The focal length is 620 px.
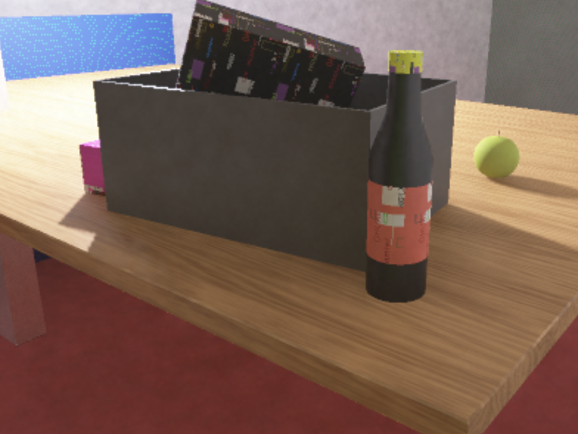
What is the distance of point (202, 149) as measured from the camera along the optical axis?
2.371ft

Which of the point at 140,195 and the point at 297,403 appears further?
the point at 297,403

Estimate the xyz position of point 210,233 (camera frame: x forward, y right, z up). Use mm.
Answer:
(757, -93, -20)

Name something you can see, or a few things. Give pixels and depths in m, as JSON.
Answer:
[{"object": "bottle", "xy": [400, 188], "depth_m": 0.548}]

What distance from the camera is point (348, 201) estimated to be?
2.085ft

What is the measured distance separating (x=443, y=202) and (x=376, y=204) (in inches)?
11.71

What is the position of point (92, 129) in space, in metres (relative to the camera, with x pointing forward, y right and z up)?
(1.322, -0.402, 0.182)

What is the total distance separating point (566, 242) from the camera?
713 mm

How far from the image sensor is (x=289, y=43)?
73.8 cm

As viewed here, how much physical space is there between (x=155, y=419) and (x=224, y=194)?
835 mm

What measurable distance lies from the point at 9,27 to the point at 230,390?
1.283m

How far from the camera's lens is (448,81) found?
2.558 ft

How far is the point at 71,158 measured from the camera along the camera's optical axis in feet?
3.615

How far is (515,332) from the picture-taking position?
1.738ft

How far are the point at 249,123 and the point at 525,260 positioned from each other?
339mm

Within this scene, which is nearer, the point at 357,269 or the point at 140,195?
the point at 357,269

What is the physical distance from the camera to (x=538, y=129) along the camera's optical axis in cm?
129.7
